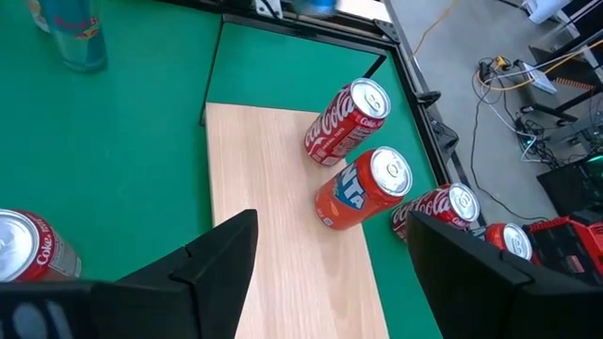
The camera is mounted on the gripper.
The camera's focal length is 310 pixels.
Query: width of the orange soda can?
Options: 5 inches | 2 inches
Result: 2 inches
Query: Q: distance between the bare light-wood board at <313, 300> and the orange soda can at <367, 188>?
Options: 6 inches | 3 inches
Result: 6 inches
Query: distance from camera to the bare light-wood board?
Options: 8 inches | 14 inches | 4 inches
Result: 14 inches
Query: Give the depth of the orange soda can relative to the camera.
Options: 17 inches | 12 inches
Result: 12 inches
